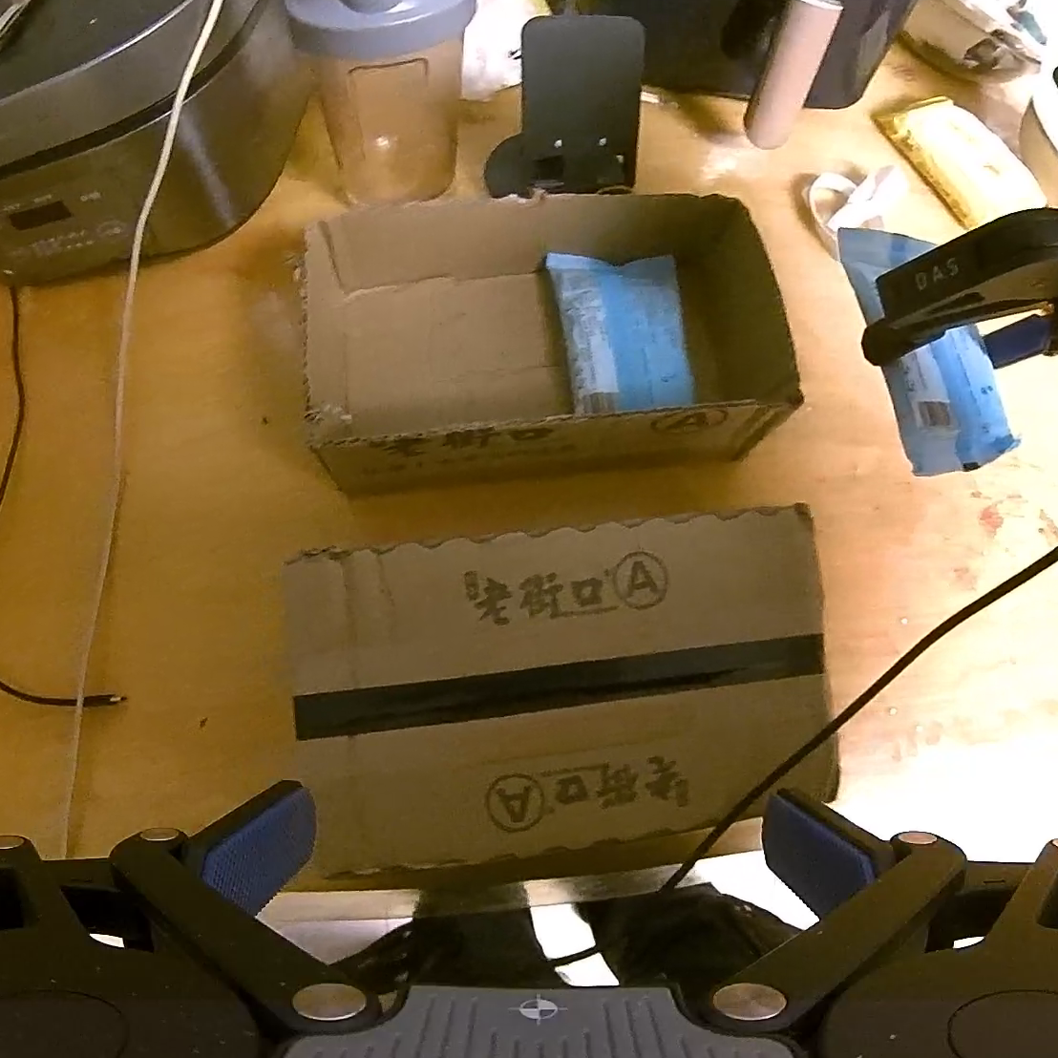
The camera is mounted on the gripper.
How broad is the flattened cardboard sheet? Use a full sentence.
The span of the flattened cardboard sheet from edge to edge is 125 mm.

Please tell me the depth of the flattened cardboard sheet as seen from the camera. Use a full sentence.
The flattened cardboard sheet lies at roughly 277 mm from the camera.

